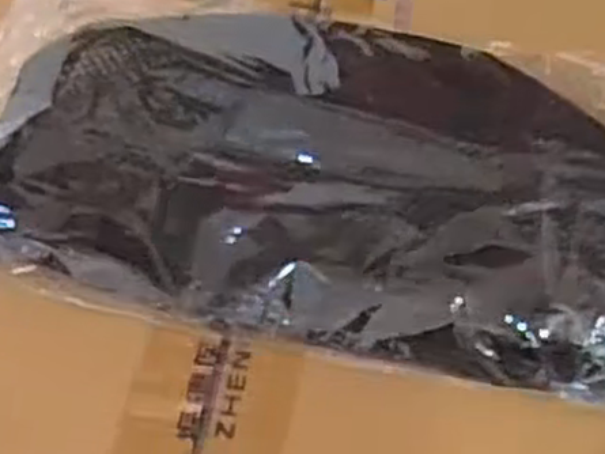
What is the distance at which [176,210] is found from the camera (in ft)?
1.297

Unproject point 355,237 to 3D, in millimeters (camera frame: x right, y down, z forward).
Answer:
(19, 4, 378)

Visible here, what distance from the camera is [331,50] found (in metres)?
0.426

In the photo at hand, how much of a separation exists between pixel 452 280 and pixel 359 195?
5.0 cm

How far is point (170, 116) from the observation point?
41.5 centimetres

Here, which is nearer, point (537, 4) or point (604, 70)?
point (604, 70)

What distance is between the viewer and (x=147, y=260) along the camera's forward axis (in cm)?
38.8

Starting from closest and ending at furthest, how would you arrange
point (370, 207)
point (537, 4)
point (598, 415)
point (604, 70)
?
point (598, 415)
point (370, 207)
point (604, 70)
point (537, 4)

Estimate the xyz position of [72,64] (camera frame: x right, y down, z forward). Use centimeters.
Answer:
(-9.3, -6.6, 42.7)

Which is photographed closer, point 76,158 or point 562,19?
point 76,158

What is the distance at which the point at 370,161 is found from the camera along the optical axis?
0.393 meters

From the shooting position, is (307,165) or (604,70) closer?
(307,165)

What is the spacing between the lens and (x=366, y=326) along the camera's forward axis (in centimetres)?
36.4

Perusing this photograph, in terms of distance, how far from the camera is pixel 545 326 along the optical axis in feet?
1.164

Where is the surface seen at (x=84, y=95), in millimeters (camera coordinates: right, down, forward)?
(-87, -53, 419)

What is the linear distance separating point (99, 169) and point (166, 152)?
0.026 metres

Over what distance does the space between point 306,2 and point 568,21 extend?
12.4 cm

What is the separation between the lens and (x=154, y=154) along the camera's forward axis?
408 mm

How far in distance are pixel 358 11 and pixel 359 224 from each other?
0.464 feet

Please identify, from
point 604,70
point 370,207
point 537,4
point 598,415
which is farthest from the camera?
point 537,4

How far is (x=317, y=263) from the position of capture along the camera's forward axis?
37.7 cm

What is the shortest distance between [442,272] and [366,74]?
9.6 cm

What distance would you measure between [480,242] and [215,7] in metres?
0.176
